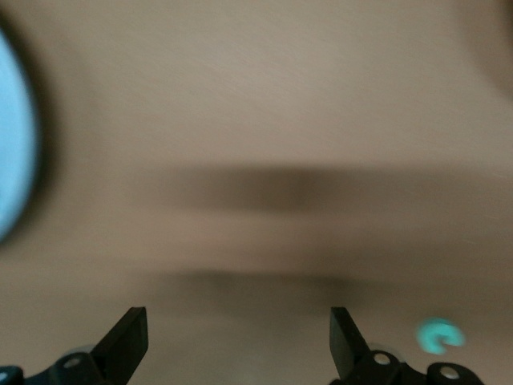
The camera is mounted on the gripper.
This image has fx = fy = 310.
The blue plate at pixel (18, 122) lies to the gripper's left.
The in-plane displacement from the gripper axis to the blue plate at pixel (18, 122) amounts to 129 millimeters to the left and 103 millimeters up.
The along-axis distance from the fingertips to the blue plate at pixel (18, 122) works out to 23 millimeters.
